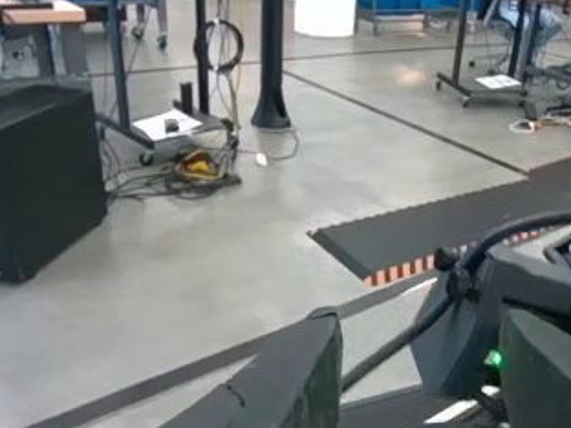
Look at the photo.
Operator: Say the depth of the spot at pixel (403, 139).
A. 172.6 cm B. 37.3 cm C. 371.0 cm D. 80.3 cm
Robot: C
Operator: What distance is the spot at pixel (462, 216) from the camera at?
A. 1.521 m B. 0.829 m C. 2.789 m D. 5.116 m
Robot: C
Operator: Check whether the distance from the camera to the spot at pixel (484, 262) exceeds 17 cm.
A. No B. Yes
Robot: B
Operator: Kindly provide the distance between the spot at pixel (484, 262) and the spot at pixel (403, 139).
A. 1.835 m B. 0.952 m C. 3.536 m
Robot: C
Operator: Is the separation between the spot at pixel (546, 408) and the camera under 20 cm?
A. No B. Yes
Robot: B
